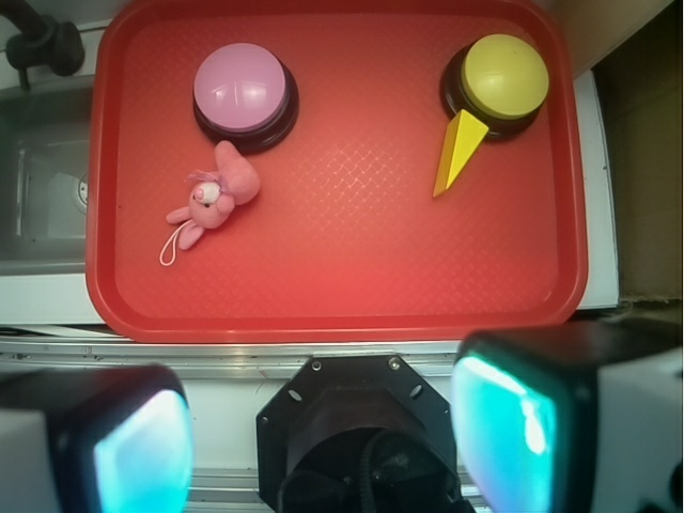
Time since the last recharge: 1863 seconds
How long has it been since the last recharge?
1863 seconds
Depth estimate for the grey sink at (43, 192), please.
Roughly 0.298 metres from the viewpoint.
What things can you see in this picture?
Red tray, two domed buttons, pink plush toy, yellow wedge, sink, faucet, gripper
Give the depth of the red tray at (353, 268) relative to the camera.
0.295 metres from the camera.
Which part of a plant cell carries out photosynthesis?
The chloroplast
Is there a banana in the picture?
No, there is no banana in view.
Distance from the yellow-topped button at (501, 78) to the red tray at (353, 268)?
Roughly 0.192 metres in a straight line.
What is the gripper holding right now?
Nothing
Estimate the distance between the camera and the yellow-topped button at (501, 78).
Its depth is about 0.267 metres.
